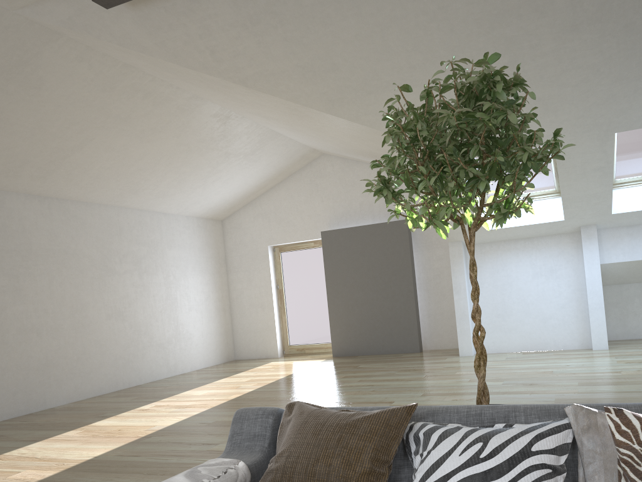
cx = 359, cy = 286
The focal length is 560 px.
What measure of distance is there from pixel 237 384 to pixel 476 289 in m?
5.94

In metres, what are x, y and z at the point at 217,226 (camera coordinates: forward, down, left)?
(10.87, -1.19, 2.78)

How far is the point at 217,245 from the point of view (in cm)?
1084

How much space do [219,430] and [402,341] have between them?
486 cm

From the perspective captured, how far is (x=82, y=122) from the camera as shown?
248 inches

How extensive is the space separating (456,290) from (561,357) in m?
1.81

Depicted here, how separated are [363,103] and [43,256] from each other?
4766 millimetres

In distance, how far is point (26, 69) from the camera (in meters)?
5.22

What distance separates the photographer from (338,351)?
985cm

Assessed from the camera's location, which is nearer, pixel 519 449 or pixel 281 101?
pixel 519 449

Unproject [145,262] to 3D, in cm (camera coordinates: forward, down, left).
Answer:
(898, -41, 345)

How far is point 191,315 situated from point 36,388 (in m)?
3.19

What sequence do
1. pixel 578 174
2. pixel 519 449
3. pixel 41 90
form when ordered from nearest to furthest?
pixel 519 449, pixel 41 90, pixel 578 174

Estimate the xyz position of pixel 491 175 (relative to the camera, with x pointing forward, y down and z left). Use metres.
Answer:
(2.01, -0.40, -0.48)

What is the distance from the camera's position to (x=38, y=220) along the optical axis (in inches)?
286

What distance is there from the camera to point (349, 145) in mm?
7958

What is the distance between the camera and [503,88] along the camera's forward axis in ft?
6.61

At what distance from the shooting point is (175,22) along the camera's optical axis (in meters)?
4.62

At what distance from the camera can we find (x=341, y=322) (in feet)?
32.2

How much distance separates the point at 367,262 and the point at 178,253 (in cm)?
330

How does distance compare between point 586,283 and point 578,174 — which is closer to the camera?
point 578,174

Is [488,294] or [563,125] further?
[488,294]

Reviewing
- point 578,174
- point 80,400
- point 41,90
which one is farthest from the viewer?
point 80,400
